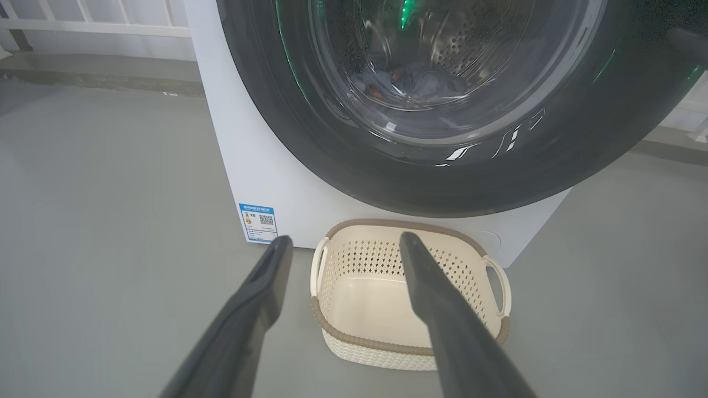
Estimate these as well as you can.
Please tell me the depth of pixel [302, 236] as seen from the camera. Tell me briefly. About 55 cm.
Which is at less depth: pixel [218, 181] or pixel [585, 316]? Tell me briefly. Pixel [585, 316] is nearer the lens.
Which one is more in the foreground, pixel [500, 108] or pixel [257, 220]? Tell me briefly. Looks like pixel [500, 108].
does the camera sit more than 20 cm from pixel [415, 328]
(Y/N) Y
